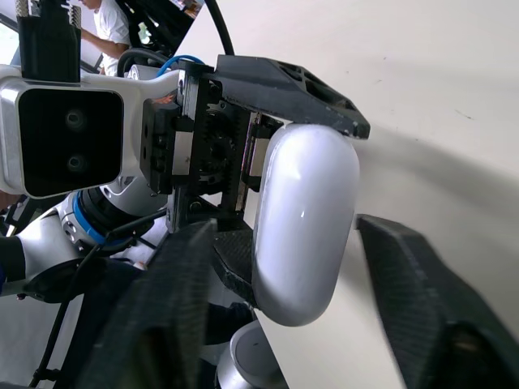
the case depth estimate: 7 cm
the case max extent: 5 cm
